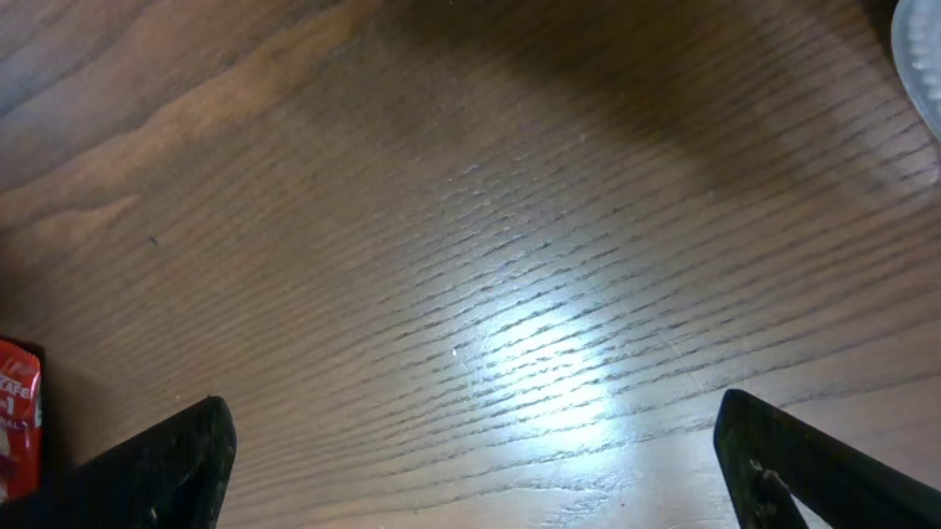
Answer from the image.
tool tip to the packet along axis (centimeters) = 10
the packet sideways correction (centimeters; positive means right) = -22
EE vertical move in image to aim at the packet = down
